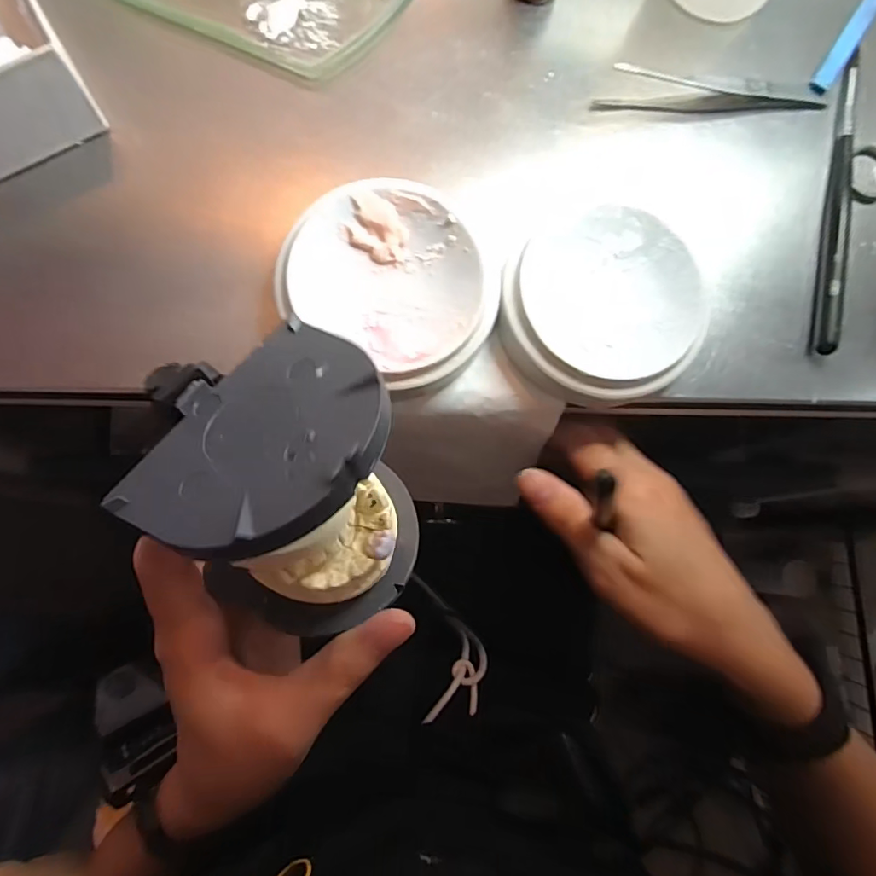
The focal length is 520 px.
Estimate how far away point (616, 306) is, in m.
0.219
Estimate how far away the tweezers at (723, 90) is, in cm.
25.6
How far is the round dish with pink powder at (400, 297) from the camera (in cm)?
22.6
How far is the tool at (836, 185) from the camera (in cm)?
25.2
